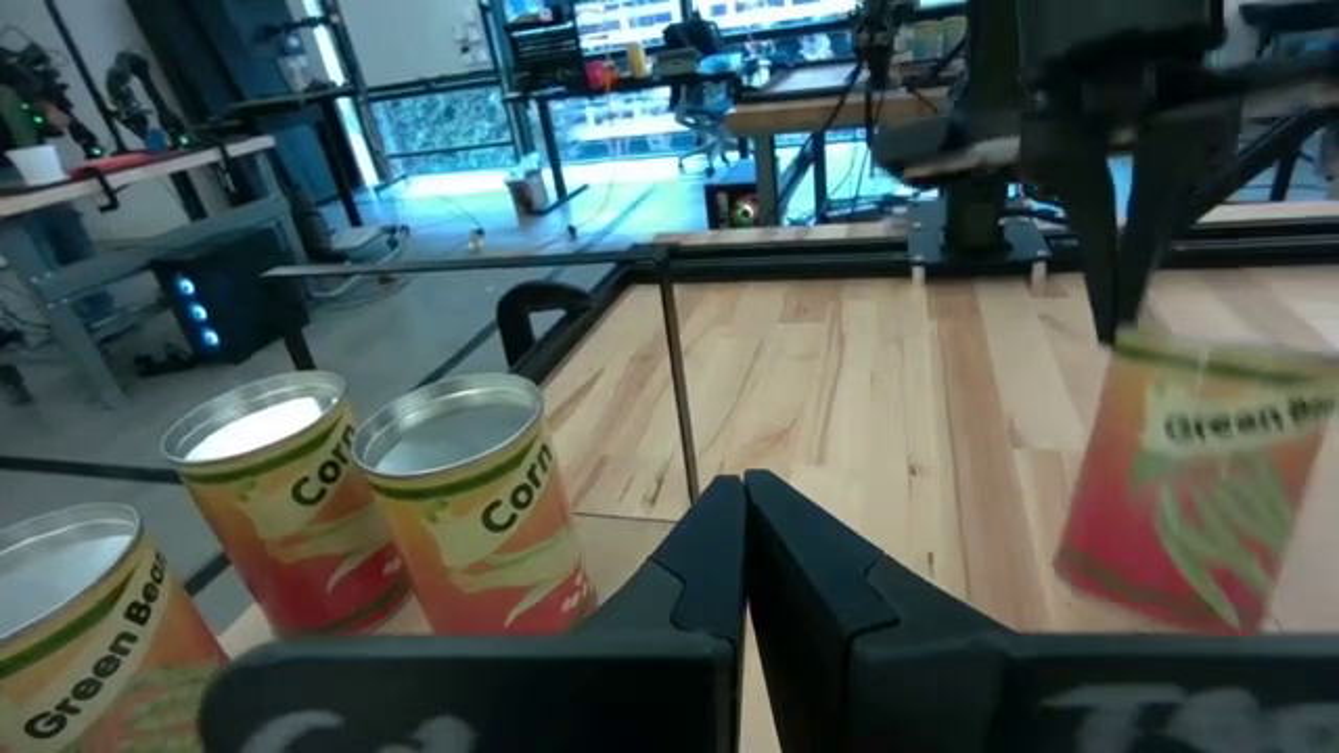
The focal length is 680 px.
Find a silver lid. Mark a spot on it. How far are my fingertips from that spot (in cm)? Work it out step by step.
Where the fingertips would meet: pixel (739, 501), depth ≈ 11.0 cm
Silver lid: pixel (457, 419), depth ≈ 25.3 cm
Forward = object depth - fingertip depth = 25.3 - 11.0 = 14.3 cm
Right of the fingertips ≈ -9.2 cm
Down from the fingertips ≈ -0.6 cm
Distance = sqrt(forward^2 + right^2 + down^2) = sqrt(14.3^2 + (-9.2)^2 + (-0.6)^2) = 17.0 cm
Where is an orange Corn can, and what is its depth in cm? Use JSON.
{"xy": [258, 448], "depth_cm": 24.6}
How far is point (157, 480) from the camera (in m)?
2.092
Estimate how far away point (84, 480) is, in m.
2.156
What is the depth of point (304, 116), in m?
3.781
